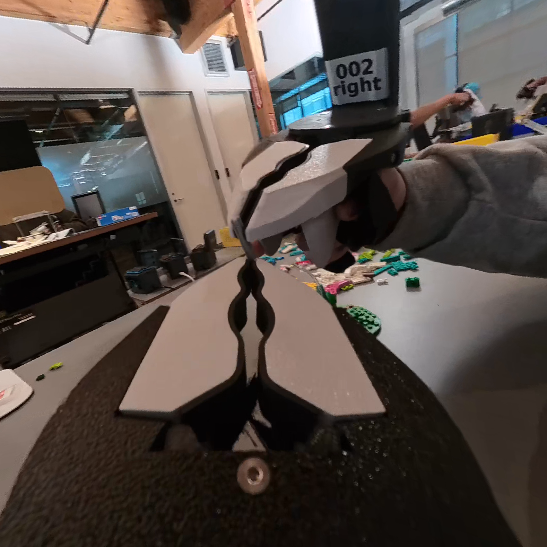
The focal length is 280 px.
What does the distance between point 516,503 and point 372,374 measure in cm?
14.6

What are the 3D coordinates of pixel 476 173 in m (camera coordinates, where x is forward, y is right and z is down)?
(0.224, 0.149, -0.074)

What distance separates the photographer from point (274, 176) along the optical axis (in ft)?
0.482

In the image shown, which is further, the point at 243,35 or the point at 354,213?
the point at 243,35

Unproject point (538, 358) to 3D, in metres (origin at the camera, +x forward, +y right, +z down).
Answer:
(0.229, 0.199, 0.066)

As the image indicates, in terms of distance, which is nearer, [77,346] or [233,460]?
[233,460]

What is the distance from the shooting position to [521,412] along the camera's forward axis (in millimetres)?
190

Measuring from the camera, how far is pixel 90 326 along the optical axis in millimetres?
557

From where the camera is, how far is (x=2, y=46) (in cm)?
272.2

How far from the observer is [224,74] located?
4.736 m

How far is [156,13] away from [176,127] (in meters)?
1.377

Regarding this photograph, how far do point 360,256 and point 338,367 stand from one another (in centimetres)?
46.7

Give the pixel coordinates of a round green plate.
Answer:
(363, 318)

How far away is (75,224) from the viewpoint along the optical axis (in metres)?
1.693

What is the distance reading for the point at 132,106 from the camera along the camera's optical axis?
379.8 centimetres

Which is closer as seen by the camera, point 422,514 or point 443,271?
point 422,514

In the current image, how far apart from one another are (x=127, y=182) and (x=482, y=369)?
4457mm

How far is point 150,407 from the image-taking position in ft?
0.201
